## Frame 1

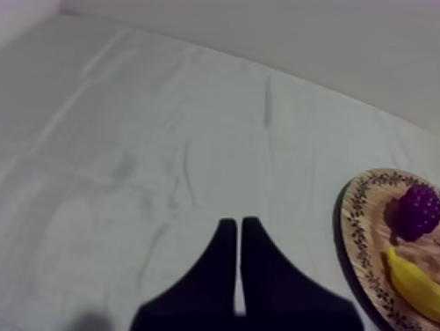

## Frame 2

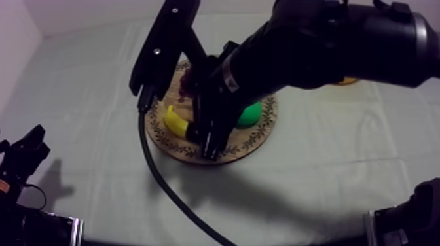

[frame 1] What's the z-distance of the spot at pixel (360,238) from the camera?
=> 15 in
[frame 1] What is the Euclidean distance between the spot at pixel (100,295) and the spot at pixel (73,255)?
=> 2 in
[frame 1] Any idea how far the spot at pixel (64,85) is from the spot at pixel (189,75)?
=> 8 in
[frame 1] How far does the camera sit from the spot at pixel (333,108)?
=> 24 in
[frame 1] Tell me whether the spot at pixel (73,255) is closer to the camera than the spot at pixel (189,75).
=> yes
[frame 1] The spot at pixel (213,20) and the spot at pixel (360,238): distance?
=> 19 in
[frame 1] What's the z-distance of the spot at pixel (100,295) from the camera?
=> 11 in
